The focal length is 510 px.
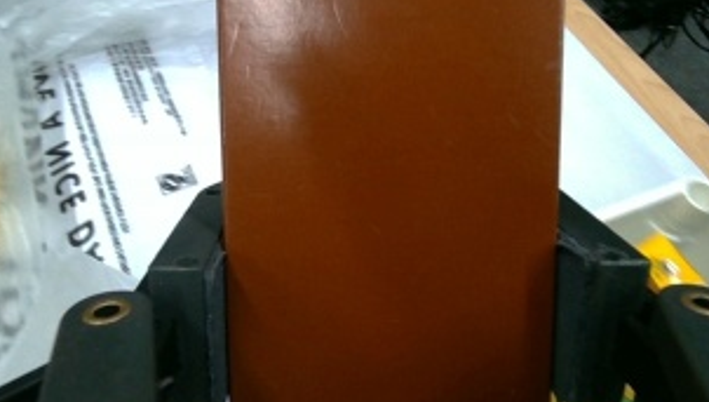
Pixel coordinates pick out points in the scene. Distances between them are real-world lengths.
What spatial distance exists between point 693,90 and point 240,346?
167.8cm

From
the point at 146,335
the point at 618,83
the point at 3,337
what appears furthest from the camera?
the point at 618,83

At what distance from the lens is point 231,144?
7.3cm

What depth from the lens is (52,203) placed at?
0.934ft

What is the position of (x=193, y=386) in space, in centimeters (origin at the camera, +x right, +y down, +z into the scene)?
(-2.2, 2.6, 7.1)

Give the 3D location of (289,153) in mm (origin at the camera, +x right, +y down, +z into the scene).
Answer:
(-9, -7, 73)

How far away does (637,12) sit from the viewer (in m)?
1.485

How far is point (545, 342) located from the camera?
79 millimetres

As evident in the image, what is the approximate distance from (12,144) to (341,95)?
260 mm

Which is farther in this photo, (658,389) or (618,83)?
(618,83)

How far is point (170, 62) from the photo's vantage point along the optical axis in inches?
13.71

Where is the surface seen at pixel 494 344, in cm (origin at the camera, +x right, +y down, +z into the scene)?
(2.1, 2.1, 7.8)

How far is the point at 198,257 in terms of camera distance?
71mm

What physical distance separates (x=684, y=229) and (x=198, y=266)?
0.845ft

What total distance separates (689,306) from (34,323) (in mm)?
219

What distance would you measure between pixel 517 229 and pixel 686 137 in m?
0.405

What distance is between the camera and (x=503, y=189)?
0.075 meters

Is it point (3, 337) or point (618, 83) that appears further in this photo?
point (618, 83)

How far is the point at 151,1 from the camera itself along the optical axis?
0.310 metres

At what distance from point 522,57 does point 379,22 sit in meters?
0.021

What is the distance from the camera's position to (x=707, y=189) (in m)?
0.246

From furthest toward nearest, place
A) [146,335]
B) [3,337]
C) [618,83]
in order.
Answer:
1. [618,83]
2. [3,337]
3. [146,335]
